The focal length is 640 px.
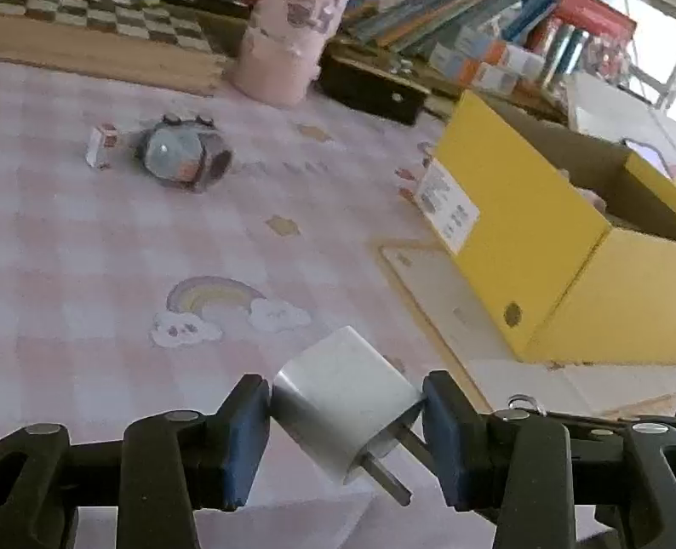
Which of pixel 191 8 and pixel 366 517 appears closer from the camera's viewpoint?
pixel 366 517

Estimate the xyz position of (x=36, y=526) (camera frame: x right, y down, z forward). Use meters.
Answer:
(-0.038, 0.032, 0.069)

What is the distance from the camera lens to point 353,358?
151mm

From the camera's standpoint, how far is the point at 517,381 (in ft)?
1.385

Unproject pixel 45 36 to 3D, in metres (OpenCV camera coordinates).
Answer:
(-0.273, -0.217, 0.516)

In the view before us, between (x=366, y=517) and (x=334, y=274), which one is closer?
(x=366, y=517)

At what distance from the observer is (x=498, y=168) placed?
1.602ft

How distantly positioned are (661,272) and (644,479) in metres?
0.400

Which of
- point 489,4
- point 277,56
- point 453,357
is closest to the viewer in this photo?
point 453,357

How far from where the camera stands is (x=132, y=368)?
30.4 cm

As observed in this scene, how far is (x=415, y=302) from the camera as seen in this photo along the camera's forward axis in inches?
17.85

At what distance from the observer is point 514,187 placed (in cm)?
46.9

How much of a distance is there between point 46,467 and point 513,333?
405 mm

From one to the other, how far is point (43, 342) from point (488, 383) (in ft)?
0.896

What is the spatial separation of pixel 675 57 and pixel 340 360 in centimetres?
129.1

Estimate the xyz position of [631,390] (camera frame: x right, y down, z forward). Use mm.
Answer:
(235, 96, 469)

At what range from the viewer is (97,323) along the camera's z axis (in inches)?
12.57

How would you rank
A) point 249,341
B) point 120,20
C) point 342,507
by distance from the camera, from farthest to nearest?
1. point 120,20
2. point 249,341
3. point 342,507

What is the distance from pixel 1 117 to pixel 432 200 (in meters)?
0.375

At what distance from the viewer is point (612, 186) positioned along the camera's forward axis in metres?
0.657

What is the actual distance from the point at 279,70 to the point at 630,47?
838 mm

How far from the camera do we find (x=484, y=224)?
494 mm

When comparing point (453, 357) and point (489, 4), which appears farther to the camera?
point (489, 4)
